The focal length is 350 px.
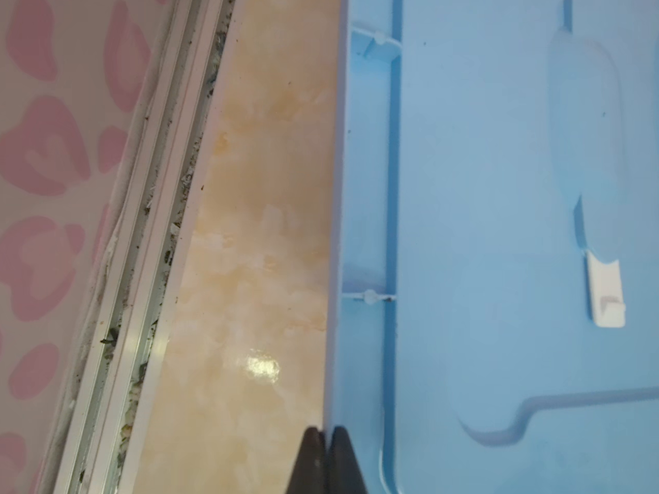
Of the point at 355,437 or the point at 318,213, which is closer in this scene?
the point at 355,437

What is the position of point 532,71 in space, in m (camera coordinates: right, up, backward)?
(0.082, 0.066, -0.142)

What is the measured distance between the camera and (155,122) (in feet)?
0.884

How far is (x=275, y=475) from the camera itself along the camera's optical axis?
0.666ft

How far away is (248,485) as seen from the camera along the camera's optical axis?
0.202 m

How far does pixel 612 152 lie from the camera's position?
149 mm

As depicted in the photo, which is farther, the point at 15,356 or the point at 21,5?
the point at 15,356

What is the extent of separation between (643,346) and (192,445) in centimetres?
22.9

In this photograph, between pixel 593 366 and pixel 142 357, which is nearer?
pixel 593 366

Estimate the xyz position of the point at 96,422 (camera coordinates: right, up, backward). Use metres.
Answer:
(-0.161, -0.114, -0.235)

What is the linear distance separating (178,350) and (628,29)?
0.915ft

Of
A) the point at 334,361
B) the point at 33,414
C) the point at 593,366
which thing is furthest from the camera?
the point at 33,414

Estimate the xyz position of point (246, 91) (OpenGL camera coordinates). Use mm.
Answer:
(-54, 94, -224)

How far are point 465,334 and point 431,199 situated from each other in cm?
4.4

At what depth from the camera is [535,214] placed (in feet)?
0.436

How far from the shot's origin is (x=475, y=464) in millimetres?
114

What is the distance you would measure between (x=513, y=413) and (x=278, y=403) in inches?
5.18

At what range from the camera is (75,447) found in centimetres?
24.6

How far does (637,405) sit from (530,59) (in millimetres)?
136

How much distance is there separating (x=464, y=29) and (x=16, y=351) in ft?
0.932

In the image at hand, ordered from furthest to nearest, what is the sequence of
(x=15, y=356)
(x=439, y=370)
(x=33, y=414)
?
1. (x=33, y=414)
2. (x=15, y=356)
3. (x=439, y=370)

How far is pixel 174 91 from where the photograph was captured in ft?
0.875

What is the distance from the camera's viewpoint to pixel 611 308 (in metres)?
0.139
